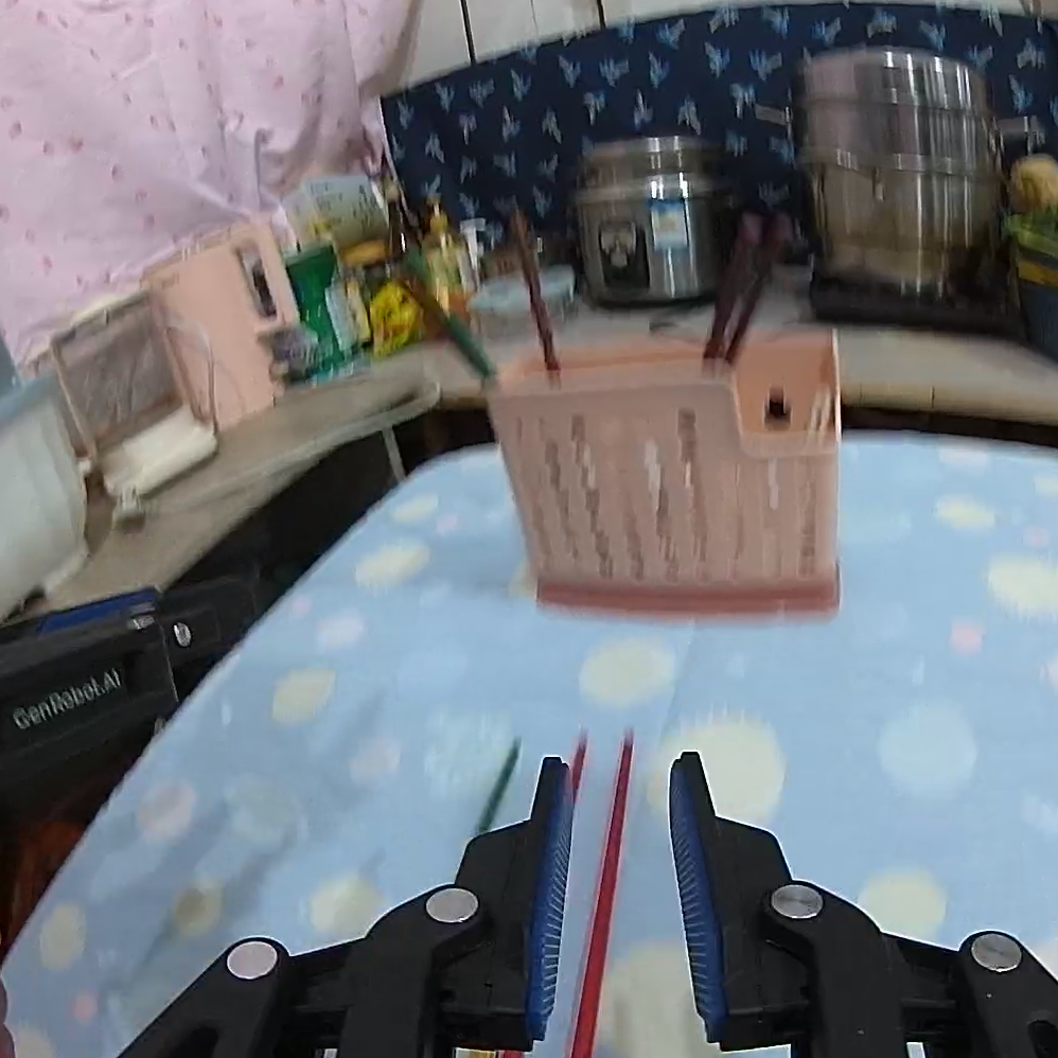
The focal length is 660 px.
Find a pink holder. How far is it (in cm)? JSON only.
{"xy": [675, 477], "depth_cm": 33.0}
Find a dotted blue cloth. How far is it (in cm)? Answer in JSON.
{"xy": [983, 647], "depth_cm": 31.8}
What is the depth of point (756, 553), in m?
0.35
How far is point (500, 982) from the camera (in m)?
0.07
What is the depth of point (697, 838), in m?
0.09
